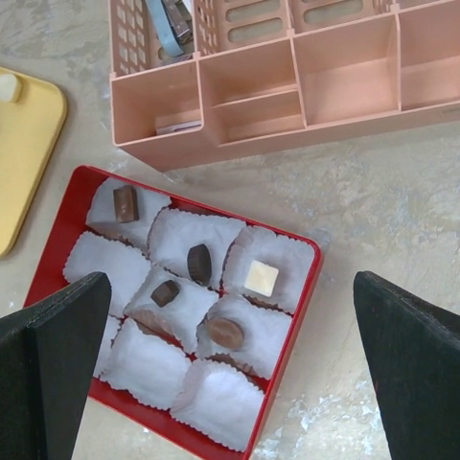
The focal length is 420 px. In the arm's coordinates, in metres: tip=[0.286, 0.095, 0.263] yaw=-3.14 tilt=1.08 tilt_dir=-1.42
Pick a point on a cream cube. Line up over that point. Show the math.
Cream cube: pixel (262, 277)
Spot straight below the gripper: (297, 294)
Offset right in the picture: about -0.037 m
Offset up in the picture: about 0.017 m
Picture right, in the arm's axes = (cos(yaw), sin(yaw)) = (cos(-3.14), sin(-3.14)) = (-1.000, -0.002)
Picture up, in the arm's axes = (-sin(yaw), cos(yaw)) = (0.002, -1.000)
Move = offset right * picture right + offset up * picture up = -0.037 * (-1.000, -0.002) + 0.017 * (0.002, -1.000) = (0.037, -0.017) m
Goal = tip + move = (0.286, 0.095) + (0.037, -0.017) = (0.323, 0.078) m
Distance to move = sqrt(0.037^2 + (-0.017)^2) = 0.041 m
Lined up to begin with (within 0.02 m)? 0.041 >= 0.02, so no
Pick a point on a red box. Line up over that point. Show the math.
Red box: pixel (154, 419)
Spot straight below the gripper: (297, 294)
Offset right in the picture: about -0.136 m
Offset up in the picture: about -0.112 m
Picture right, in the arm's axes = (cos(yaw), sin(yaw)) = (cos(-3.14), sin(-3.14)) = (-1.000, -0.002)
Picture up, in the arm's axes = (-sin(yaw), cos(yaw)) = (0.002, -1.000)
Move = offset right * picture right + offset up * picture up = -0.136 * (-1.000, -0.002) + (-0.112) * (0.002, -1.000) = (0.136, 0.112) m
Goal = tip + move = (0.286, 0.095) + (0.136, 0.112) = (0.422, 0.207) m
Distance to move = sqrt(0.136^2 + 0.112^2) = 0.176 m
Lined up to begin with (within 0.02 m)? 0.176 >= 0.02, so no
